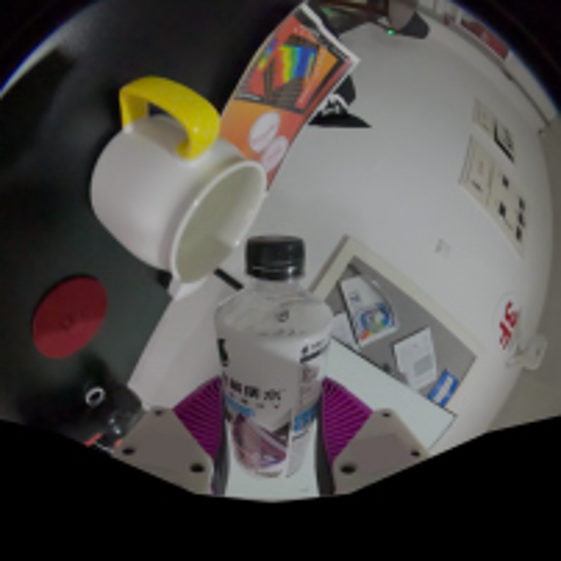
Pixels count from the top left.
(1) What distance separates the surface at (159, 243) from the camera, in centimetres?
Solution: around 10.0 cm
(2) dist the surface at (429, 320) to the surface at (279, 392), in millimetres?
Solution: around 1154 mm
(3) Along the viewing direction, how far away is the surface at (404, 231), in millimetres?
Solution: around 1032 mm
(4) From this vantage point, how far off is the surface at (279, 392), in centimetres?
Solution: around 10.0 cm
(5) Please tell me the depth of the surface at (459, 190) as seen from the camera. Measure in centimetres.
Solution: around 100.6 cm
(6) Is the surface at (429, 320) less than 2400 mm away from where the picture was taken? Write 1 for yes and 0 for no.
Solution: 1
